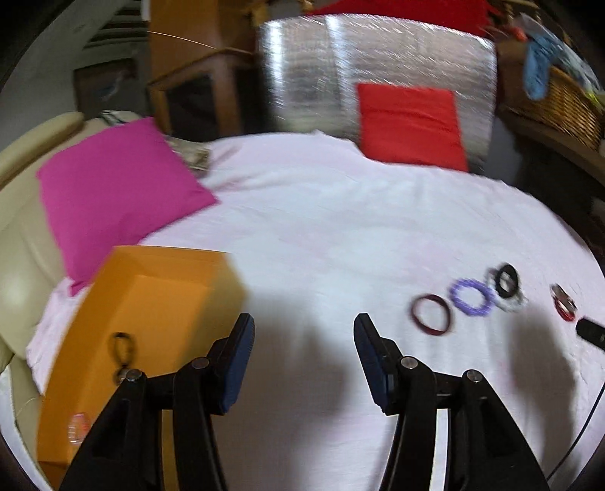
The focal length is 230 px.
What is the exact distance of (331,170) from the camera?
526 mm

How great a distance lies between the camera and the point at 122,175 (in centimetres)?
35.1

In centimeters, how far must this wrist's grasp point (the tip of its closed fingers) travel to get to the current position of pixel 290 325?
9.6

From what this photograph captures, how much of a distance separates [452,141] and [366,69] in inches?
17.18

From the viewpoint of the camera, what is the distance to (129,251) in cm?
24.0

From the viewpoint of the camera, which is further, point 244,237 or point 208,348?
point 244,237

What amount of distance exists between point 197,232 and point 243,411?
312 millimetres

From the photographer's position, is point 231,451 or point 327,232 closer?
point 231,451

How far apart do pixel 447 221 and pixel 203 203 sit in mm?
481

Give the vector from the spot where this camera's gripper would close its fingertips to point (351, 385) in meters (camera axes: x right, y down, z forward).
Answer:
(0.041, 0.069, 0.037)

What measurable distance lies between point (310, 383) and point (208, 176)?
56.4 cm

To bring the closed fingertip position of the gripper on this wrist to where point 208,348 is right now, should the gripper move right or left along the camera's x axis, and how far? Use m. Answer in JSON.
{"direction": "left", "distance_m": 0.075}

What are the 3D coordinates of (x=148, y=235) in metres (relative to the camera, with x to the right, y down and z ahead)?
(-0.313, -0.049, 0.397)

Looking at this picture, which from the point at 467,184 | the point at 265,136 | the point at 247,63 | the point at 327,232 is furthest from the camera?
the point at 247,63

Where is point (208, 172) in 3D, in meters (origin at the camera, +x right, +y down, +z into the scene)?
(-0.250, -0.233, 0.555)

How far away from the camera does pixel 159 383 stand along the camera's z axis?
0.213ft

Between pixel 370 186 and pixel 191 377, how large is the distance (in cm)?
47.2

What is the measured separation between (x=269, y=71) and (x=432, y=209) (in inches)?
35.23

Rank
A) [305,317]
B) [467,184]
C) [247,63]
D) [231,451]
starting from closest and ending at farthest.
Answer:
1. [231,451]
2. [305,317]
3. [467,184]
4. [247,63]

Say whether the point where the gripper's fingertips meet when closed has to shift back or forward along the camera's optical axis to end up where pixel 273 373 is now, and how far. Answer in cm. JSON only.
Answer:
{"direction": "forward", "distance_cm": 5.2}

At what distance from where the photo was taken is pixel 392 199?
1.314ft

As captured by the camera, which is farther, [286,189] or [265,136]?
[265,136]

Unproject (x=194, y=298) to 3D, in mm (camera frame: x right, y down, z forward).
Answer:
(-122, 44, 243)

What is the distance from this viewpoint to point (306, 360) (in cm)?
19.0

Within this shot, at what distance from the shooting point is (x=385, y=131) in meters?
0.67

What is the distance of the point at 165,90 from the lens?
666 millimetres

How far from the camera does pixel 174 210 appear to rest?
1.374 feet
